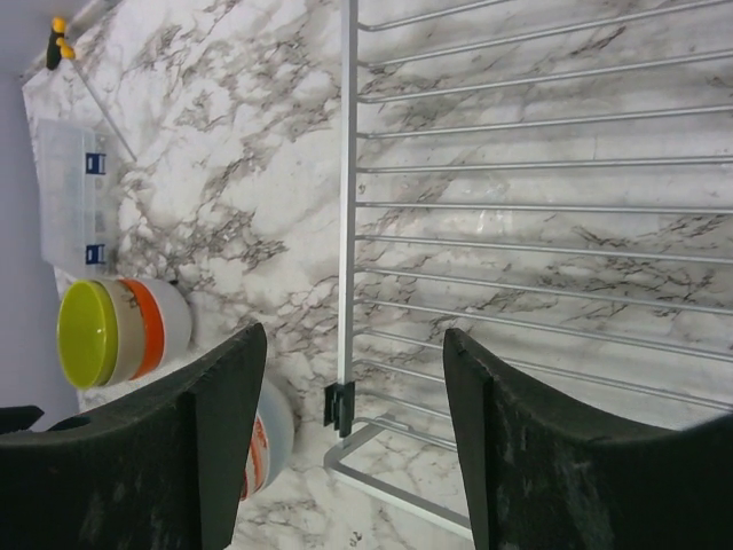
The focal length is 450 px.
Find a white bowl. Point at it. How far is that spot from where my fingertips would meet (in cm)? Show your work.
Where the fingertips would meet: at (352, 337), depth ≈ 14.9 cm
White bowl: at (174, 309), depth ≈ 49.9 cm
Ahead = object depth − fingertip depth = 49.9 − 14.9 = 35.0 cm
Right of the fingertips ≈ -21.2 cm
Down from the fingertips ≈ 1.6 cm
Straight-line distance = √(ahead² + right² + down²) = √(35.0² + (-21.2)² + 1.6²) = 41.0 cm
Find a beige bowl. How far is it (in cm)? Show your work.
Pixel: (131, 329)
Edge pixels: (120, 283), (126, 379)
Apparent size = √((126 − 120)² + (379 − 283)²) = 96 px
Actual size ≈ 10.0 cm
Distance from the camera = focal length × actual size / apparent size = 450 × 10.0 / 96 = 46.9 cm
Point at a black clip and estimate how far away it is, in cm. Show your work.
Pixel: (339, 394)
Edge pixels: (339, 384), (339, 435)
Apparent size = 435 − 384 = 51 px
Actual size ≈ 3.5 cm
Distance from the camera = focal length × actual size / apparent size = 450 × 3.5 / 51 = 30.9 cm
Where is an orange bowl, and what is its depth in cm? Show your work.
Pixel: (149, 308)
Edge pixels: (140, 284), (149, 371)
Apparent size = √((149 − 140)² + (371 − 284)²) = 87 px
Actual size ≈ 9.6 cm
Distance from the camera = focal length × actual size / apparent size = 450 × 9.6 / 87 = 49.7 cm
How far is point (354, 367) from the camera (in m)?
0.406
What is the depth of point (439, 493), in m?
0.373
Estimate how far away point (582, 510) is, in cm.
5.7
